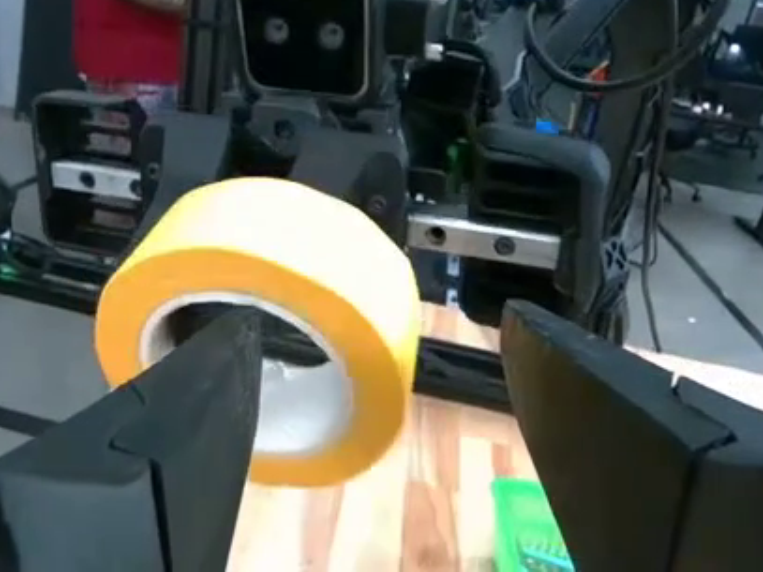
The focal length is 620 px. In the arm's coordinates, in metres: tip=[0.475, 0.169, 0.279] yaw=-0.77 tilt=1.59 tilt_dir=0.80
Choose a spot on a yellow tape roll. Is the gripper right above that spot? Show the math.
Yellow tape roll: pixel (263, 244)
Where the gripper would land: (392, 372)
Error right in the picture ≈ -0.025 m
Error up in the picture ≈ 0.001 m
Picture right, in the arm's axes = (cos(yaw), sin(yaw)) = (cos(-0.77), sin(-0.77)) = (0.718, -0.696)
Picture up, in the arm's axes = (-sin(yaw), cos(yaw)) = (0.696, 0.718)
Move = error right * picture right + error up * picture up = -0.025 * (0.718, -0.696) + 0.001 * (0.696, 0.718) = (-0.017, 0.018) m
New position = tip + move = (0.475, 0.169) + (-0.017, 0.018) = (0.458, 0.187) m
Distance to move = sqrt((-0.017)^2 + 0.018^2) = 0.025 m
Lined up (within 0.02 m)? 0.025 >= 0.02, so no
